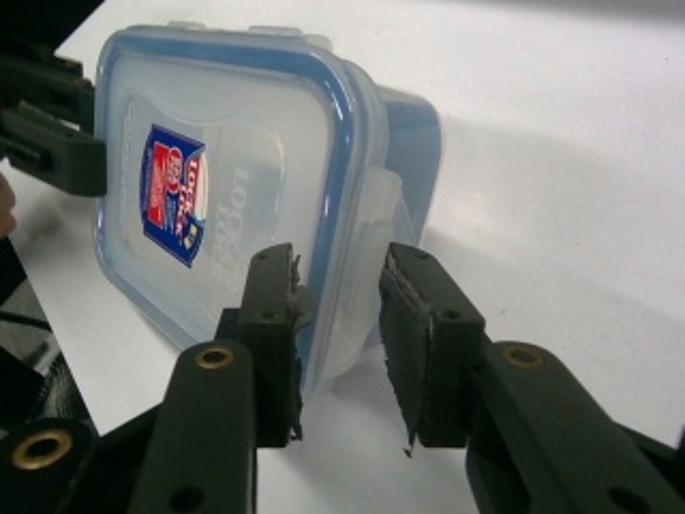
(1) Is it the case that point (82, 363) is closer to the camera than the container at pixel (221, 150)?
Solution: No.
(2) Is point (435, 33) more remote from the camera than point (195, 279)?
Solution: Yes.
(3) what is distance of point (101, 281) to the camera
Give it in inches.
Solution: 9.1
